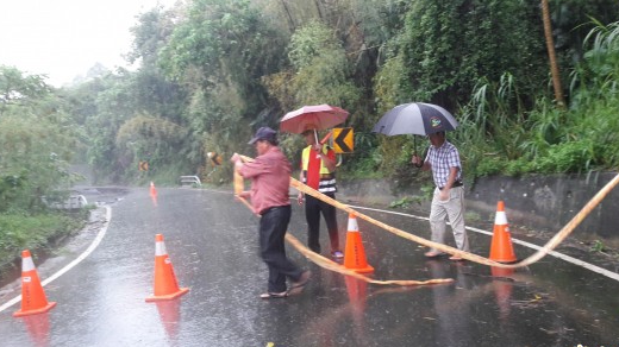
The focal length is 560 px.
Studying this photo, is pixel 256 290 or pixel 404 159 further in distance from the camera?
pixel 404 159

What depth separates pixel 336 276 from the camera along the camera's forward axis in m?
6.99

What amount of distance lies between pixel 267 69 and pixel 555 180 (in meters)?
17.6

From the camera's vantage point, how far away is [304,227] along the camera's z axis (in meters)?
11.5

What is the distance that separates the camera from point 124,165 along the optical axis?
182 ft

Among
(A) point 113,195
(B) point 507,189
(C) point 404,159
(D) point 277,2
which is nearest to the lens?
(B) point 507,189

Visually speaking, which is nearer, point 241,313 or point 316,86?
point 241,313

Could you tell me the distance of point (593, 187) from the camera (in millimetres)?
8262

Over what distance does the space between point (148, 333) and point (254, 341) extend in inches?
46.2

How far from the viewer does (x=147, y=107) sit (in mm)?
43097

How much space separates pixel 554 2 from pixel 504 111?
3.27 meters

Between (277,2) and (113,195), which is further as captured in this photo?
(113,195)

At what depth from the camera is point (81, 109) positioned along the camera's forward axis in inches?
2141

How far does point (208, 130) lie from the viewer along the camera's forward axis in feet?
103

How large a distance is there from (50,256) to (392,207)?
7.81 m

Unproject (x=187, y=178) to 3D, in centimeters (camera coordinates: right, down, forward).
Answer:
(-817, 36, 3787)

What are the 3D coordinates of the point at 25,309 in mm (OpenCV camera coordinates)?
(-3325, 1598, 6637)

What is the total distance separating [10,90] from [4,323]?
15078 millimetres

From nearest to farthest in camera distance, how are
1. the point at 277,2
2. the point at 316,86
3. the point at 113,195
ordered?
1. the point at 316,86
2. the point at 277,2
3. the point at 113,195

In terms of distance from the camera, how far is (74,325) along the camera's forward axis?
6.00 metres

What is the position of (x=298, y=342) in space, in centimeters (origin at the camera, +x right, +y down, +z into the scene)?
(-10, 147, 484)

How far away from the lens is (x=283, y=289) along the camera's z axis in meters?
6.26

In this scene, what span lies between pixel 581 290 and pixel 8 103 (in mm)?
17894
